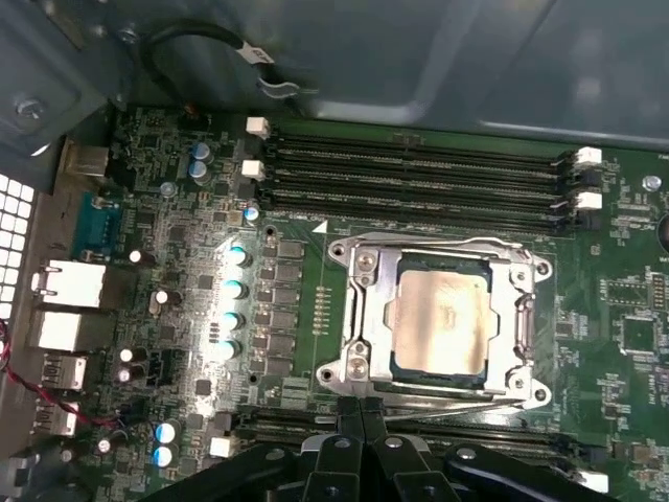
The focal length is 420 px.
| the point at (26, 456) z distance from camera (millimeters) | 155 |
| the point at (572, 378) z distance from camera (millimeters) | 183 |
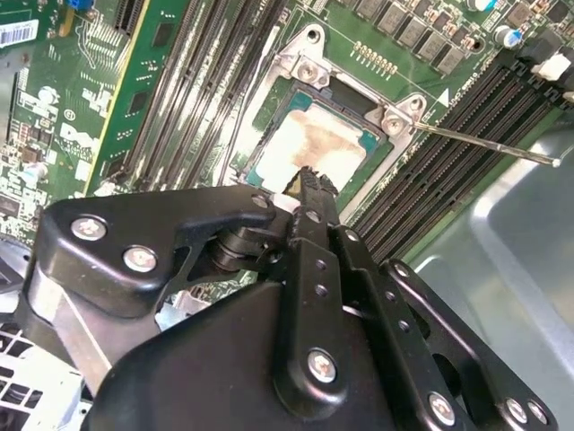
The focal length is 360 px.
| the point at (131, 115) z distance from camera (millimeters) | 149 |
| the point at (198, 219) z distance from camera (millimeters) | 91 |
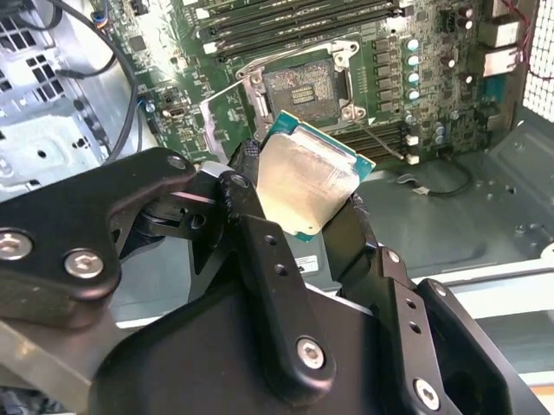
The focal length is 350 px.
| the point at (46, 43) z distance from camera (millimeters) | 289 |
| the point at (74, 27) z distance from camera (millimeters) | 281 |
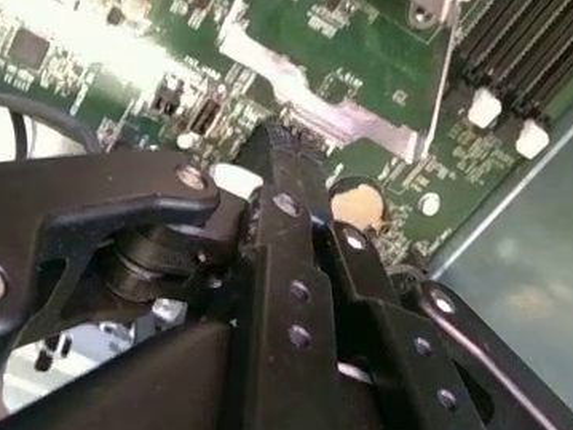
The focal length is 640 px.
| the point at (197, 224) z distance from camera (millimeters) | 115 |
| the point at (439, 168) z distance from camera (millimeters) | 228 |
